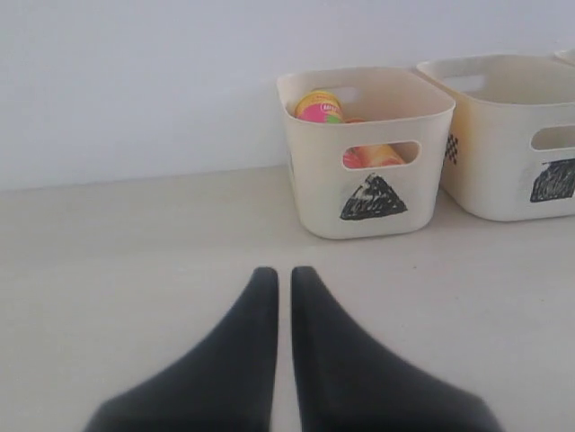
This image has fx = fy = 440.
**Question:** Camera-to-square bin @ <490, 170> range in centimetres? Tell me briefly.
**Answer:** Roughly 48.1 centimeters from the viewpoint.

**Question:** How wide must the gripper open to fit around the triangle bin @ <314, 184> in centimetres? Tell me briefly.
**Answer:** The triangle bin @ <314, 184>: about 16.1 centimeters.

